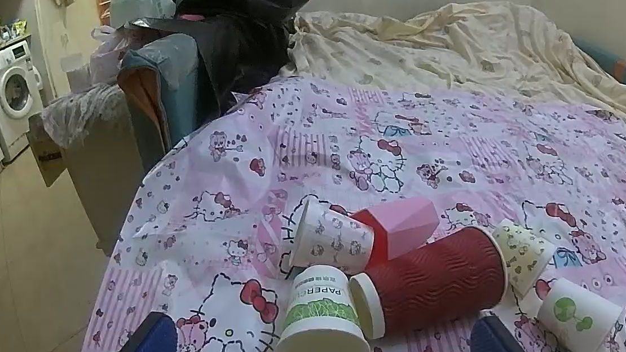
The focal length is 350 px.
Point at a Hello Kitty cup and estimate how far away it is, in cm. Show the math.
Pixel: (327, 238)
Edge pixels: (296, 230), (372, 250)
Size in the image = √((372 - 296)² + (250 - 230)²) = 79 px
Real size ≈ 7.5 cm
Distance from the camera = focal length × real size / size in the image = 350 × 7.5 / 79 = 33.2 cm
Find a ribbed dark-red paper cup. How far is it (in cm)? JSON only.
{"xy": [456, 277], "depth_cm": 27.2}
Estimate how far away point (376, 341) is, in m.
0.30
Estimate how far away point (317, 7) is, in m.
1.39
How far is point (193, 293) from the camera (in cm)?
31.9
